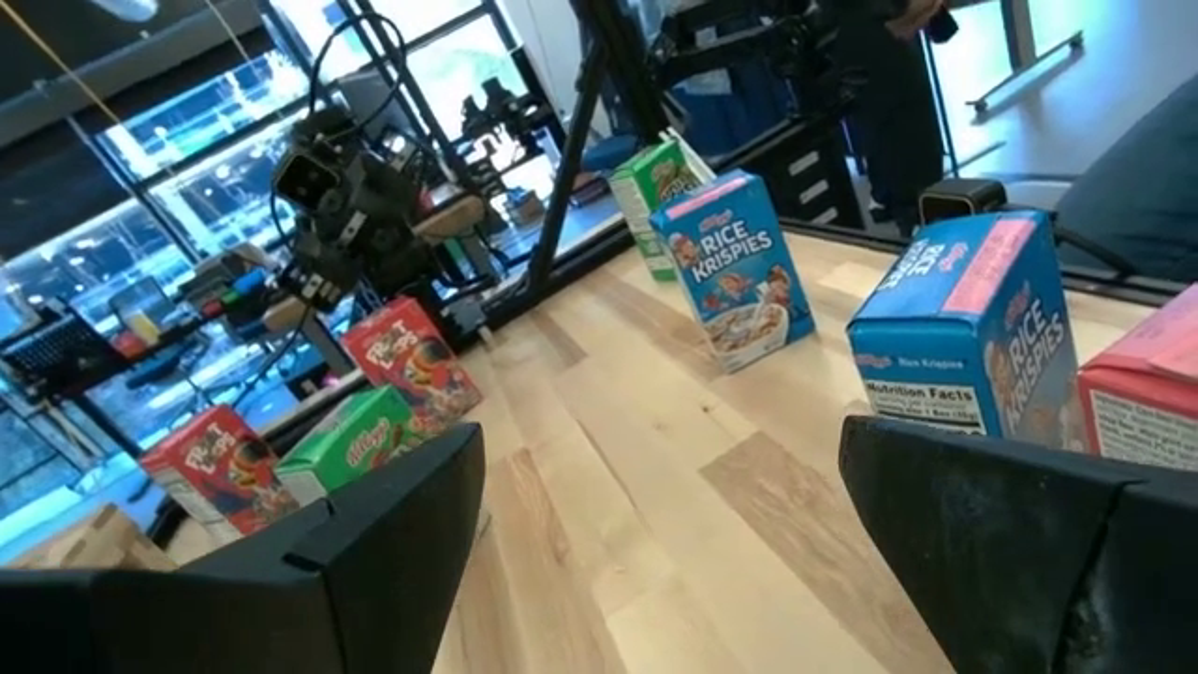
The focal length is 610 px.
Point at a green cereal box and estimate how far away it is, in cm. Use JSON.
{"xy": [364, 433], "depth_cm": 41.3}
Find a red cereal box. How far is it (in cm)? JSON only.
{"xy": [397, 347], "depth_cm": 56.8}
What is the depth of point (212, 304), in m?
3.47
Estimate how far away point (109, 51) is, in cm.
358.6
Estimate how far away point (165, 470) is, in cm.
52.5
